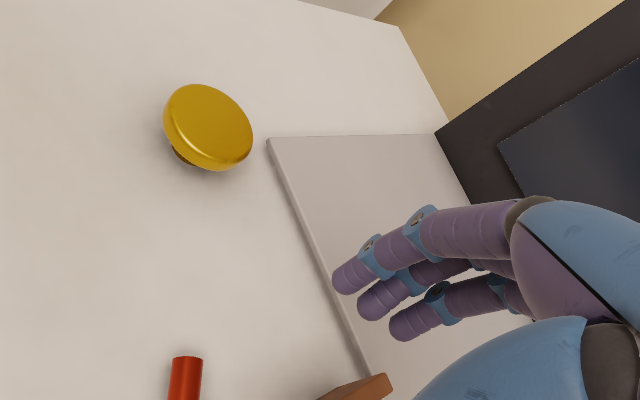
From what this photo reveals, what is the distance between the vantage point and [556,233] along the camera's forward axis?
4.14 inches

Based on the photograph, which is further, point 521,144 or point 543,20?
point 543,20

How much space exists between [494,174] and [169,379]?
1.230 ft

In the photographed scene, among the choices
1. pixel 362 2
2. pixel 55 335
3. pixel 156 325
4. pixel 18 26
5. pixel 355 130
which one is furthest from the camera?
pixel 362 2

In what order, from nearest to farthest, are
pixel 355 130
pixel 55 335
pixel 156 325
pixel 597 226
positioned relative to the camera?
pixel 597 226
pixel 55 335
pixel 156 325
pixel 355 130

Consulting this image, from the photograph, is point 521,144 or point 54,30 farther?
point 521,144

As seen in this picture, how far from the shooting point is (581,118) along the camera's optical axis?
0.436m

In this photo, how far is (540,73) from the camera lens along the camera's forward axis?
0.464 m

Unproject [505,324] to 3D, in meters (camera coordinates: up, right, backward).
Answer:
(-0.115, 0.172, -0.461)

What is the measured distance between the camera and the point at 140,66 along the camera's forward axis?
1.110ft

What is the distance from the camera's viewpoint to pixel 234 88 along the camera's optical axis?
38.9 centimetres

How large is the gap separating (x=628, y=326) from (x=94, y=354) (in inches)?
9.04

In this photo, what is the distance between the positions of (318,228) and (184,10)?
204 mm

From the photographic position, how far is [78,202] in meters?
0.267

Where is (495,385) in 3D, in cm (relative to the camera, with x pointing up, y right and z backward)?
(-3.0, 2.8, -8.0)

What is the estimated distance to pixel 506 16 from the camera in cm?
85.0

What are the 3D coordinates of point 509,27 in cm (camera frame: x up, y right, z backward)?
(29.4, 32.3, -84.9)

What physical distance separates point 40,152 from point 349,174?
228 mm

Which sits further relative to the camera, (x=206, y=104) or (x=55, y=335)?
(x=206, y=104)

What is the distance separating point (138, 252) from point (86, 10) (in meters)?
0.173

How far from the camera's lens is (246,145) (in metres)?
0.322

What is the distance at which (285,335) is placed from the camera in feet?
1.026

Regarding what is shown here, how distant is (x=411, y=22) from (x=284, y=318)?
2.645 feet
